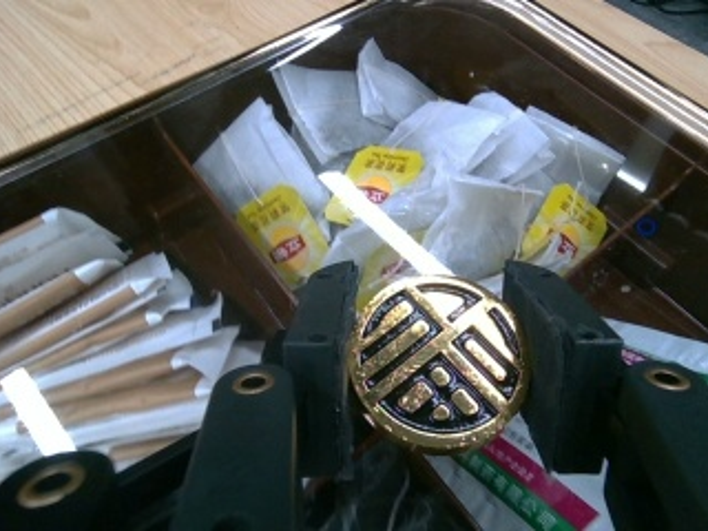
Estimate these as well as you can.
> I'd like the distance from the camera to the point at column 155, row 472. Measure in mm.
65 millimeters
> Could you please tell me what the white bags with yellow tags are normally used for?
They are normally steeped in hot water to make tea.
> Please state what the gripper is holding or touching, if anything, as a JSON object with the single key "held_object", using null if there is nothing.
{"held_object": "round gold-and-black disc"}
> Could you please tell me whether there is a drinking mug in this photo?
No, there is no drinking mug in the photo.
